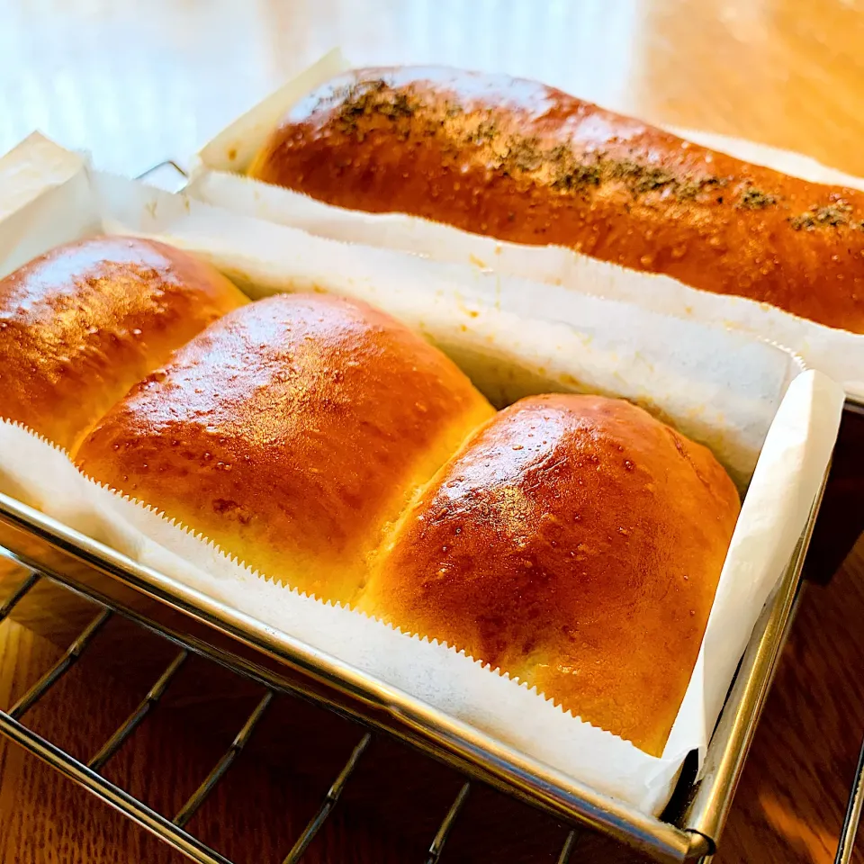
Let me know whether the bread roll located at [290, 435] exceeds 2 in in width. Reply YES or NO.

YES

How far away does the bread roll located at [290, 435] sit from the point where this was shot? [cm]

25.9

